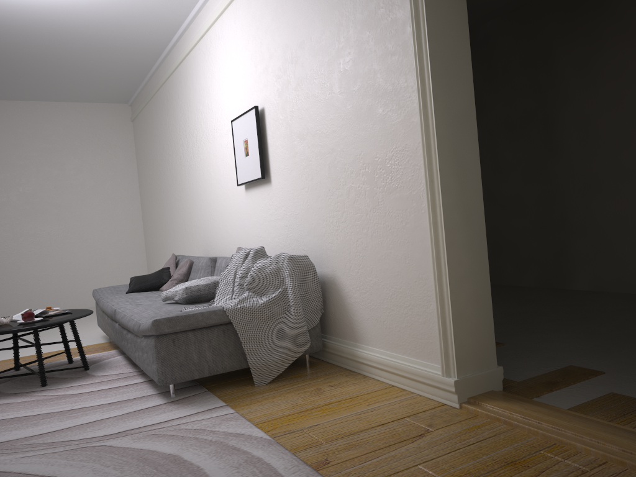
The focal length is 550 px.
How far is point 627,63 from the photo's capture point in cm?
522

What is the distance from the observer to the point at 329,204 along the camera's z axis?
3.57 m

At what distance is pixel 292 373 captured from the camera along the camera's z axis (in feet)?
11.6

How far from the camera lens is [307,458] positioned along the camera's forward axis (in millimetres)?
2228

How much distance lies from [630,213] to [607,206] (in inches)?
9.7

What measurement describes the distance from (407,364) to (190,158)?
13.8ft

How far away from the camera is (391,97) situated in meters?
2.89

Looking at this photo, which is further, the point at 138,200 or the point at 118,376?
the point at 138,200

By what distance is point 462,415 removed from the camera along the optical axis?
255 centimetres

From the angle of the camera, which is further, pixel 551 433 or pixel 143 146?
pixel 143 146

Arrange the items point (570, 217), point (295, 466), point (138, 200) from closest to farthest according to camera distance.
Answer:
point (295, 466)
point (570, 217)
point (138, 200)

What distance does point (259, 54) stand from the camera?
4.32 meters

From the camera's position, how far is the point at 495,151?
675 cm

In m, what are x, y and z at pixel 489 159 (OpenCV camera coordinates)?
(1.86, -0.99, 6.85)

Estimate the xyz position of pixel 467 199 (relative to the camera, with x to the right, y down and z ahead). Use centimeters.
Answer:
(62, -19, 270)

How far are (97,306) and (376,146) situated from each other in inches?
148

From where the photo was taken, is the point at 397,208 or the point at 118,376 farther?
the point at 118,376

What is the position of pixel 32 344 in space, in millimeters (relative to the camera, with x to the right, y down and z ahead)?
(-2164, 741, 3875)

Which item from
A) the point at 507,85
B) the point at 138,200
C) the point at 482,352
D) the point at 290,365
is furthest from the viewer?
the point at 138,200

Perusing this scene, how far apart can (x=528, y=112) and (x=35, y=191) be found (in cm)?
708

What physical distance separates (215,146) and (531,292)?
146 inches

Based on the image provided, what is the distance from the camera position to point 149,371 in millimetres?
3293

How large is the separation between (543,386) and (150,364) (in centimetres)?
221
